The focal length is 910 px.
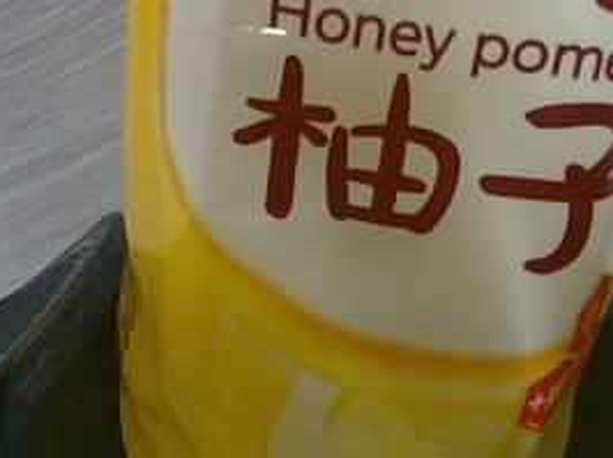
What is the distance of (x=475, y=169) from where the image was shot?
0.073 metres

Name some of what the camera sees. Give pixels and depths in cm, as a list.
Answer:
- yellow bottle [429, 37]: 6.9 cm

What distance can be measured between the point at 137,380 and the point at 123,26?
0.293m

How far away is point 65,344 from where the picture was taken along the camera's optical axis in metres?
0.101

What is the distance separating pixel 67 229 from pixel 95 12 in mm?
91

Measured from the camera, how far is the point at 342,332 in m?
0.081

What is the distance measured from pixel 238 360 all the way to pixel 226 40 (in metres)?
0.030

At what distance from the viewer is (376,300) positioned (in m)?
0.079

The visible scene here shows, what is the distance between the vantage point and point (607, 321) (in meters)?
0.099

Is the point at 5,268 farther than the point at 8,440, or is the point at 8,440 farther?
the point at 5,268

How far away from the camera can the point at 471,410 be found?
8.4 centimetres

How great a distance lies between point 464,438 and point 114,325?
55 mm

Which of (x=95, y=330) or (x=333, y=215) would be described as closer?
(x=333, y=215)

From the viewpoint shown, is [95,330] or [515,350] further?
[95,330]

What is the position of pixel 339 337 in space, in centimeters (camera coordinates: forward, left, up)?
(8.1, -0.3, -0.9)

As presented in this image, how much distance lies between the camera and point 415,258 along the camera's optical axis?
7.7cm

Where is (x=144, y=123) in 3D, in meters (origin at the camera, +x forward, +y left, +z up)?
(0.081, 0.014, 0.009)

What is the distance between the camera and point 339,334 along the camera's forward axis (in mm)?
81
